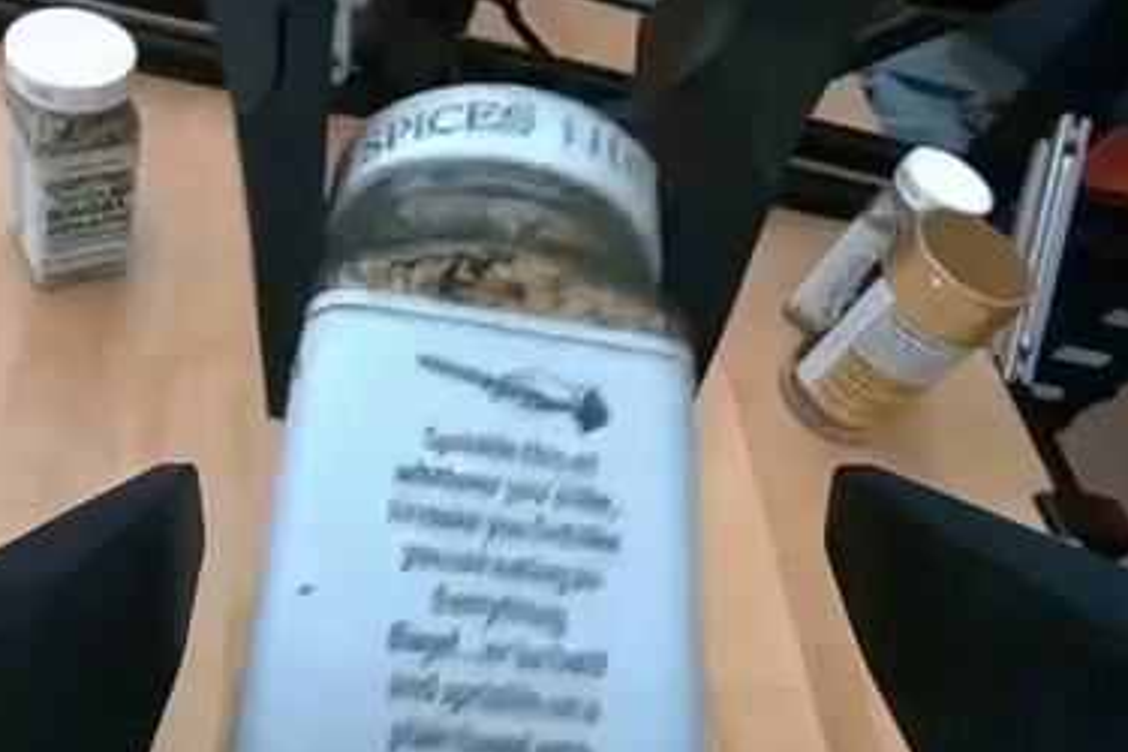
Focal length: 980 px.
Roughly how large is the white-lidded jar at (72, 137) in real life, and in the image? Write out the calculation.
Real size ≈ 10.8 cm
Opposite edges: (70, 7), (76, 277)
Size in the image = √((76 - 70)² + (277 - 7)²) = 270 px
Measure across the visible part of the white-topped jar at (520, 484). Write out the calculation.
Real size ≈ 4.0 cm
Opposite edges: (278, 484), (693, 484)
Size in the image = 693 - 278 = 415 px
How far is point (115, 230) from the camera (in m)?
0.397
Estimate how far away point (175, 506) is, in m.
0.098
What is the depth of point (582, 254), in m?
0.109
